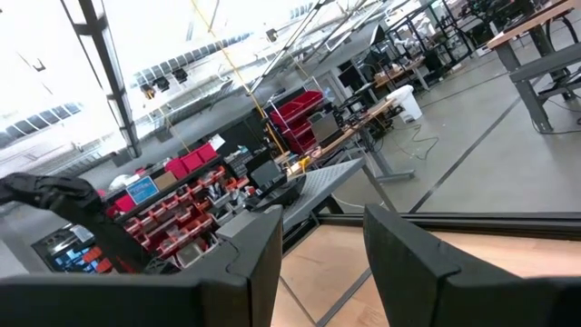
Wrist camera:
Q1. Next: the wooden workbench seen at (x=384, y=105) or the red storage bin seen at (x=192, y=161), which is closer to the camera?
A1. the red storage bin

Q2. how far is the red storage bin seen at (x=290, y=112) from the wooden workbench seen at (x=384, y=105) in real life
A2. roughly 1.969 metres

